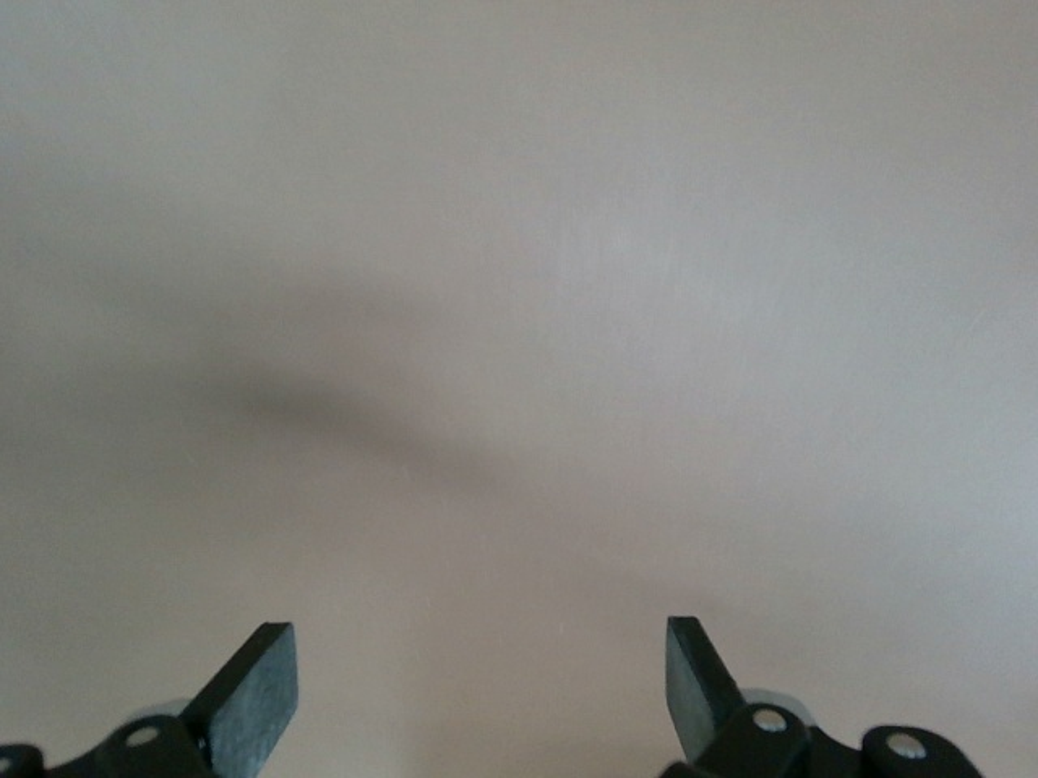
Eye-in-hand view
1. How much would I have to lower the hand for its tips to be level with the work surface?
I'd estimate 20.9 cm.
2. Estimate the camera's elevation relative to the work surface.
It's 35.7 cm up.
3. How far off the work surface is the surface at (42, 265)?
It's 0.0 cm up.
